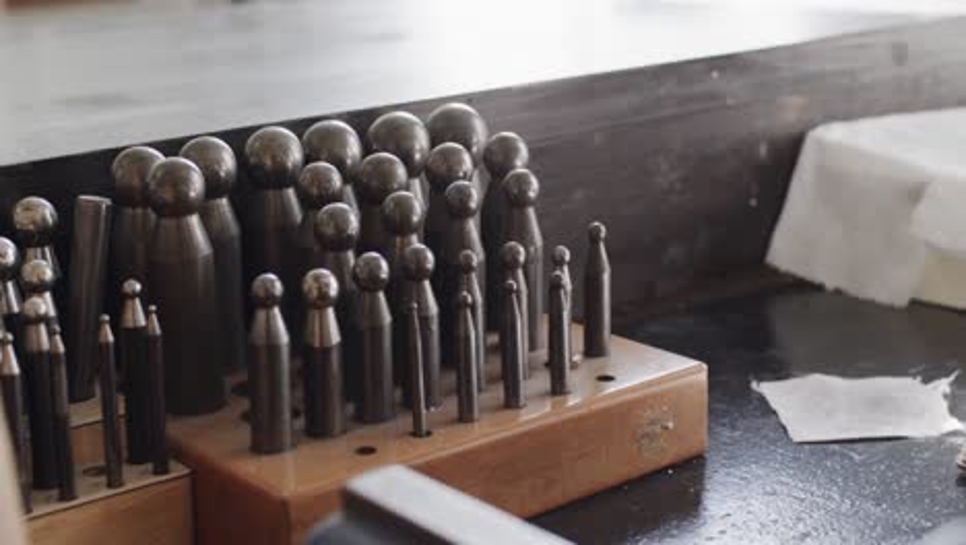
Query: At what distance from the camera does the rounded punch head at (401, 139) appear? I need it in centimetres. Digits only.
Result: 69.1
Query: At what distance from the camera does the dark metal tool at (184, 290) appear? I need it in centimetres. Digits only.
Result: 65.4
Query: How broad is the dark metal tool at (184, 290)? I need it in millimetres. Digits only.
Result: 16
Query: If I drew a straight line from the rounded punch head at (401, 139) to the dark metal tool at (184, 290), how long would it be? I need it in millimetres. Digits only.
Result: 75
